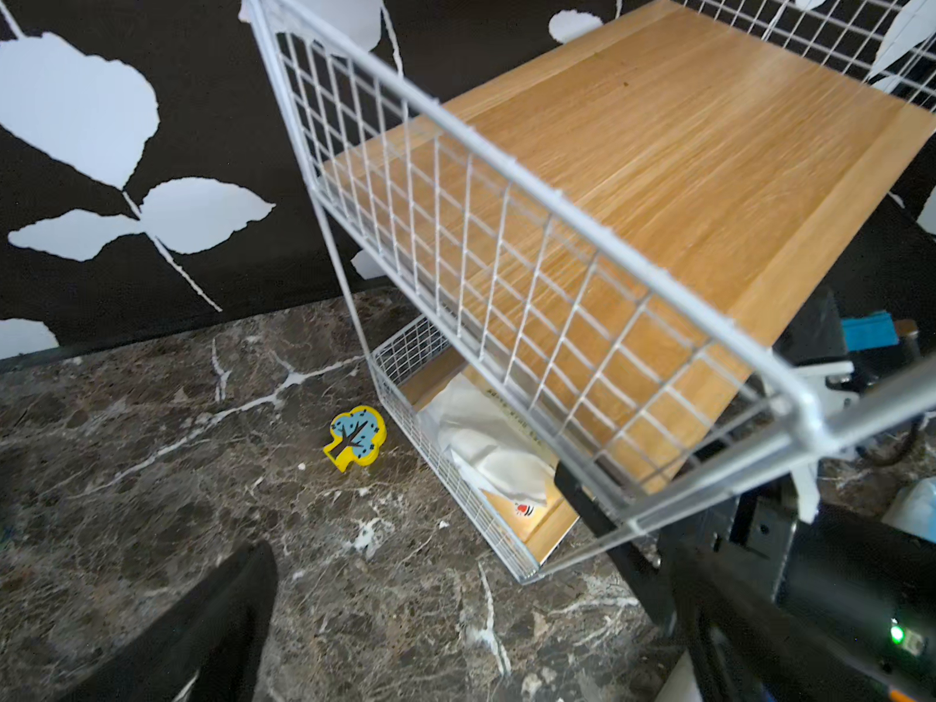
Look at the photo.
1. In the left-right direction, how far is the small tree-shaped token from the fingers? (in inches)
left: 4.3 in
